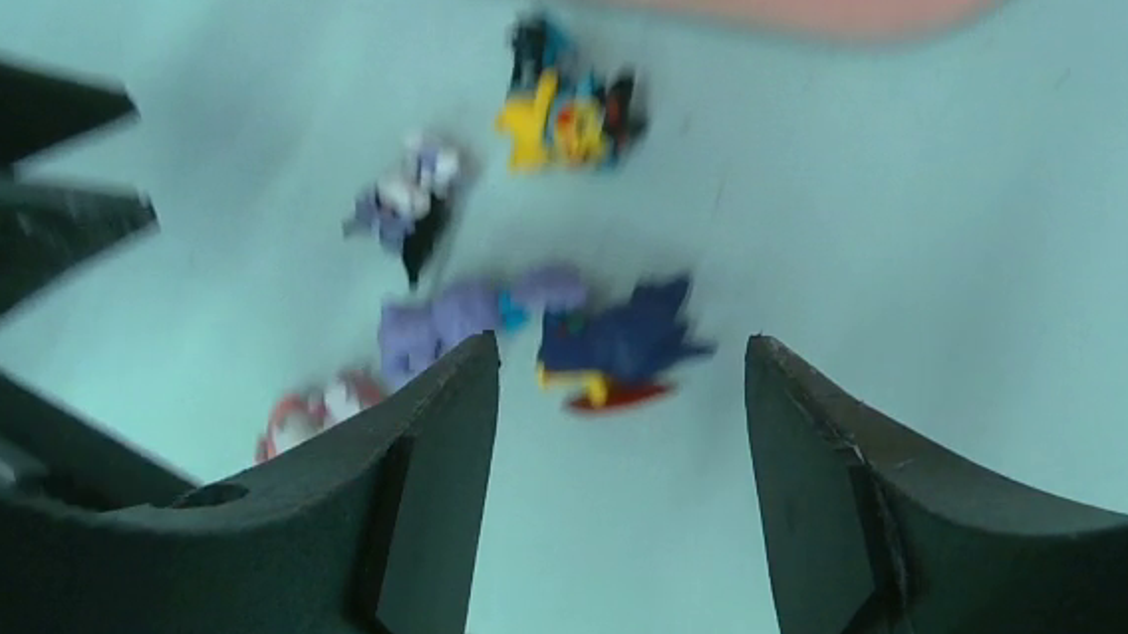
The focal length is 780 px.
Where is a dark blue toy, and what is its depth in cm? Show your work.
Position in the image: (620, 348)
Endpoints: (541, 377), (688, 327)
Size in the image = sqrt((688 - 541)^2 + (377 - 327)^2) = 155 px
Physical size ≈ 6.3 cm
Distance = focal length * physical size / size in the image = 780 * 6.3 / 155 = 31.7 cm
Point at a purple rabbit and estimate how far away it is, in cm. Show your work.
Position in the image: (416, 332)
Endpoints: (381, 351), (569, 266)
Size in the image = sqrt((569 - 381)^2 + (351 - 266)^2) = 206 px
Physical size ≈ 8.8 cm
Distance = focal length * physical size / size in the image = 780 * 8.8 / 206 = 33.3 cm
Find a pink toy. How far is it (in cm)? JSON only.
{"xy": [306, 412], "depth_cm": 34.0}
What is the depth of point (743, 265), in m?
0.337
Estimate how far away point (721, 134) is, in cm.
34.8
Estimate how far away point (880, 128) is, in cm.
33.3
